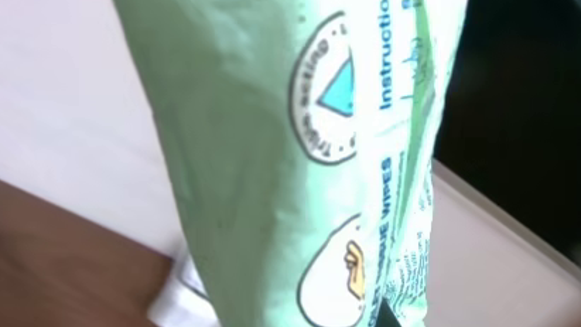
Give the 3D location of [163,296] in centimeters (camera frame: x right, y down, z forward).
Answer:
(-17.0, 17.8, 63.0)

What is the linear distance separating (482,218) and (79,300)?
0.69 m

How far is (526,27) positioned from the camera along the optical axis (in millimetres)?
755

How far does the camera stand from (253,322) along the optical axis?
65 millimetres

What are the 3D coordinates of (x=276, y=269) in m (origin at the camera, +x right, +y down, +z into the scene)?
(-0.002, 0.014, 0.062)

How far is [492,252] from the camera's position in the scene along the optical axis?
3.015 feet

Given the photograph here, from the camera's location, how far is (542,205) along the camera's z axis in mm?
923

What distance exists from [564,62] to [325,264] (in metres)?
0.89

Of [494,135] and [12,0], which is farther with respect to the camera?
[494,135]

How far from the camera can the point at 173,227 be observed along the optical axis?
2.398 feet

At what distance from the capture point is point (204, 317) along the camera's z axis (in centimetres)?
64.7

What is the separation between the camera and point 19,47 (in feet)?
1.82

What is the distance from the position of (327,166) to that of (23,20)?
0.60 metres

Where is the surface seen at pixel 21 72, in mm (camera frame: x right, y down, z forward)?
(-332, -112, 573)

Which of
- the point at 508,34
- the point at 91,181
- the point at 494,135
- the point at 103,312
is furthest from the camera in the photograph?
the point at 494,135

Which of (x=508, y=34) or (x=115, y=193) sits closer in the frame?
(x=115, y=193)

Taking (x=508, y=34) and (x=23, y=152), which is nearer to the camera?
(x=23, y=152)

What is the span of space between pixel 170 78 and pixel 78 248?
649mm

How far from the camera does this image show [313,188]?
0.06m

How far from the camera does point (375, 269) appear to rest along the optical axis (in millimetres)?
67

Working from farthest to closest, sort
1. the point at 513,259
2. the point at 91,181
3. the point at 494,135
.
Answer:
the point at 513,259, the point at 494,135, the point at 91,181

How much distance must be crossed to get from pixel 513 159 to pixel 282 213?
91.3 centimetres

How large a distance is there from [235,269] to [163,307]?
616 mm
